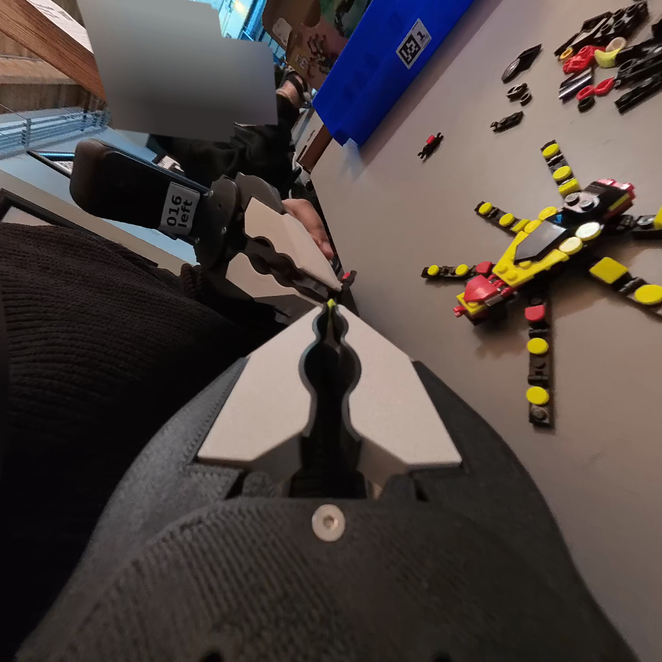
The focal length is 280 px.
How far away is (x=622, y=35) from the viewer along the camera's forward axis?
0.550ft

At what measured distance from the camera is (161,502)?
0.056 metres

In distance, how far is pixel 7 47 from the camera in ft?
9.715

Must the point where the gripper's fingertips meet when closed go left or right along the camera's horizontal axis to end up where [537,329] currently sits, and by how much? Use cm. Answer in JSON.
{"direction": "right", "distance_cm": 10.4}

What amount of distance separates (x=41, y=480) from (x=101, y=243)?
240 millimetres

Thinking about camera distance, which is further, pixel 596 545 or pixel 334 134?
pixel 334 134

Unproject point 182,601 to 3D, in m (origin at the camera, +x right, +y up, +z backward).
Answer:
(-0.022, -0.040, -0.041)

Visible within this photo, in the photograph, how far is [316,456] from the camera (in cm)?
19.5

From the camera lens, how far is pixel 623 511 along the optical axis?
98 mm

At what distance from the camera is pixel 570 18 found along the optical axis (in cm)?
21.2

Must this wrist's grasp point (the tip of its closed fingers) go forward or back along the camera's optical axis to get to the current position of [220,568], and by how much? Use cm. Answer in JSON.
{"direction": "back", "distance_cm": 10.8}

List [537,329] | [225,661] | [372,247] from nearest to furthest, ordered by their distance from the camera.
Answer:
[225,661]
[537,329]
[372,247]

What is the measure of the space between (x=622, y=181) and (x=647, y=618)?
17.9cm

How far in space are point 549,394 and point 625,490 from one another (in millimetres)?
40

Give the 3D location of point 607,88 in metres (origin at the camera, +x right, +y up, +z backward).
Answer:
(0.162, 0.143, -0.163)

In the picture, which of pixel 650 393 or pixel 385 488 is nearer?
pixel 385 488

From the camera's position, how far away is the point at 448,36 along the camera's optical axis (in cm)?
37.6

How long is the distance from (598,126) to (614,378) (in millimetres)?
151

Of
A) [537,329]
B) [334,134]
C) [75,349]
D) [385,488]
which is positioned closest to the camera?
[385,488]

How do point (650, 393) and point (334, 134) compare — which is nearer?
point (650, 393)

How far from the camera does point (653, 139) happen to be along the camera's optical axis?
5.37 inches

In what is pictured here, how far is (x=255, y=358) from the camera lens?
9.5 centimetres

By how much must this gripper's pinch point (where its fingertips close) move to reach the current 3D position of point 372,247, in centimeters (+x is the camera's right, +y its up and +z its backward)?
(4.7, 7.9, -15.9)

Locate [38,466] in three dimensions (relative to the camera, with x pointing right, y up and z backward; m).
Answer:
(-0.148, -0.069, -0.141)

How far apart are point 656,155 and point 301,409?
20.3cm

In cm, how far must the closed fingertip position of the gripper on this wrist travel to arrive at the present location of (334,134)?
42.9

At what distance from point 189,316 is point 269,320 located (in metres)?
0.121
